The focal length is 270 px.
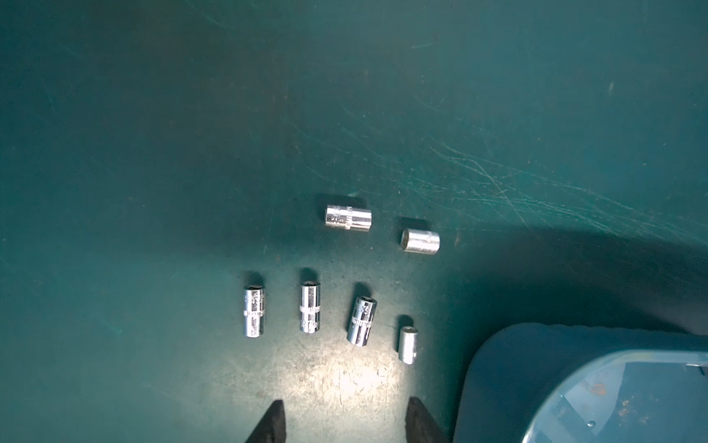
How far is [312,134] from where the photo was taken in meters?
0.15

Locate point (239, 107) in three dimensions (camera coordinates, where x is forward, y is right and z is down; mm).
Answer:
(144, -60, -55)

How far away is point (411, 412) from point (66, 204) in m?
0.18

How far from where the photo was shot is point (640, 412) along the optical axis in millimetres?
201

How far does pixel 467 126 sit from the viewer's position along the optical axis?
0.16 meters

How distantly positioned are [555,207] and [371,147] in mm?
125

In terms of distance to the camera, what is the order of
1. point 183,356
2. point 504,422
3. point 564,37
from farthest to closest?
1. point 564,37
2. point 183,356
3. point 504,422

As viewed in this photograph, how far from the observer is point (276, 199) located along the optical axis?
0.15 metres

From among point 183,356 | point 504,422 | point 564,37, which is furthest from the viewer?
point 564,37

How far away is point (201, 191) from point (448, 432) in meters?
0.21

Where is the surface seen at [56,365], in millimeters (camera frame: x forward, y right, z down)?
(138, -162, 73)

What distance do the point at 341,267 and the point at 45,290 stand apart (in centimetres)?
15.5

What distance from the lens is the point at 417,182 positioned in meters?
0.16

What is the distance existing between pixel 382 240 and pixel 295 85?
0.302 ft

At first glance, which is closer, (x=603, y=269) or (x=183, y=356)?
(x=183, y=356)

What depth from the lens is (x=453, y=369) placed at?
17.6cm

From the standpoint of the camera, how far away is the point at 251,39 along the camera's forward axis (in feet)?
0.47

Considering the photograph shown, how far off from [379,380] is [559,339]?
0.336 ft

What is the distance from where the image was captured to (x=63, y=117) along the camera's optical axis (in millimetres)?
131

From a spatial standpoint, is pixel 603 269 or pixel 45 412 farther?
pixel 603 269

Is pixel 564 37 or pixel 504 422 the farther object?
pixel 564 37

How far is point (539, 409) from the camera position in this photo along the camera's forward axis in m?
0.11

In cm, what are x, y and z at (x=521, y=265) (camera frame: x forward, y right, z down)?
(17.8, 10.8, 2.7)
